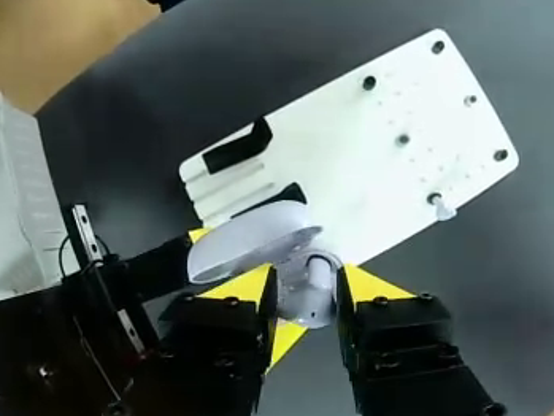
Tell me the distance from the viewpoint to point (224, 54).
Point (224, 54) sits about 31.5 centimeters away.
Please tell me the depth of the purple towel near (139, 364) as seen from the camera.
I can't tell, because I don't see any purple towel.
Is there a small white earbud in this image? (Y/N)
Y
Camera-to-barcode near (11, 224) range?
I don't see a barcode.
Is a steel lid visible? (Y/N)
N
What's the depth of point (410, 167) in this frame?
Around 28.1 centimeters.
